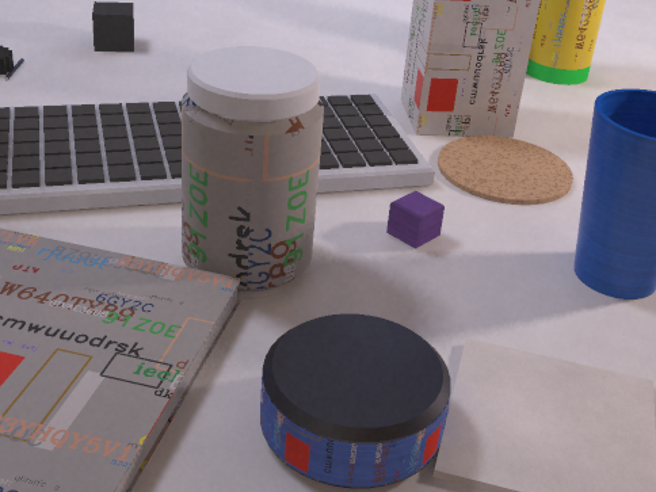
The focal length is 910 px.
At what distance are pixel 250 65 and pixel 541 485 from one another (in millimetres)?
252

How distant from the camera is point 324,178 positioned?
603mm

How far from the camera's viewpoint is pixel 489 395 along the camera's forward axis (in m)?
0.448

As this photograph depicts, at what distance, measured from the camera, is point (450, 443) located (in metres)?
0.418

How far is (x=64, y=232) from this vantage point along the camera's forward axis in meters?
0.548

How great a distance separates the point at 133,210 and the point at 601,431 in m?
0.308

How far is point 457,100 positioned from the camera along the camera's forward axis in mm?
685

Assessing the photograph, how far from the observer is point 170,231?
558 mm

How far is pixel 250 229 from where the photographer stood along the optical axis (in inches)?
19.00

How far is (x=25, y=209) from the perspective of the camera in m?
0.558

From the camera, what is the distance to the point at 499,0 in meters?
0.644

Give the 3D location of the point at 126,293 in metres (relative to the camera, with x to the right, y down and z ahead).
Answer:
(-0.104, 0.024, 0.477)

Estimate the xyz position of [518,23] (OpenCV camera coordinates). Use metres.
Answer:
(0.139, -0.163, 0.655)

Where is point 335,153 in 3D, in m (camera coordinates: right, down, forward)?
(0.005, -0.064, 0.628)
